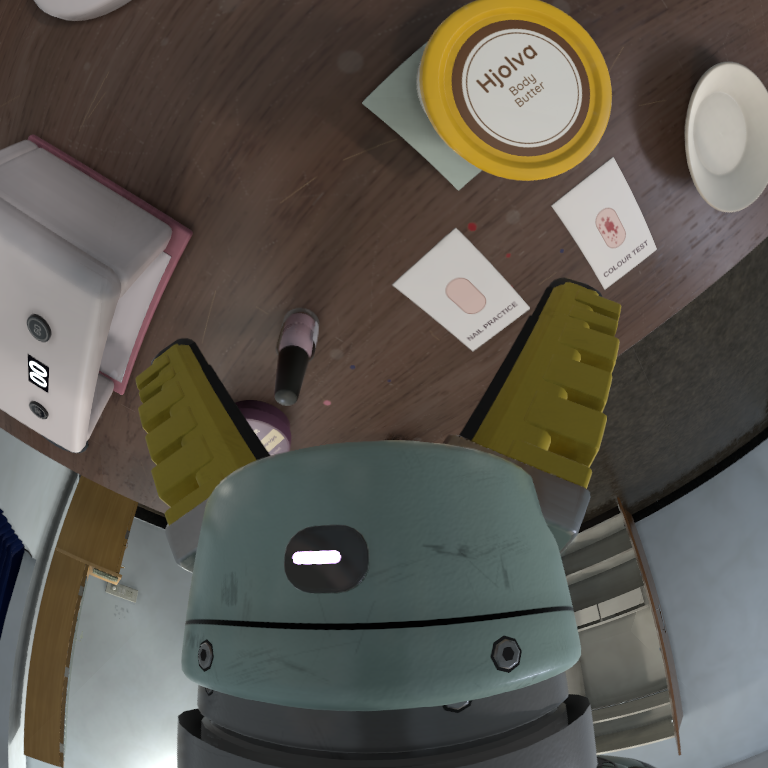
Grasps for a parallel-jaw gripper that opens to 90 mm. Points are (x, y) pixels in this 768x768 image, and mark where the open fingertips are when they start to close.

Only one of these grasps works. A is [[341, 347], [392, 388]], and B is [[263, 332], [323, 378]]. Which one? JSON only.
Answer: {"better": "B", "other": "misses"}

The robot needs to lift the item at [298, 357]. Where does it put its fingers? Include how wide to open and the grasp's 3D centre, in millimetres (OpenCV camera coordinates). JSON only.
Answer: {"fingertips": [[269, 349], [316, 367]], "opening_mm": 31, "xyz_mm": [-55, -15, 215]}

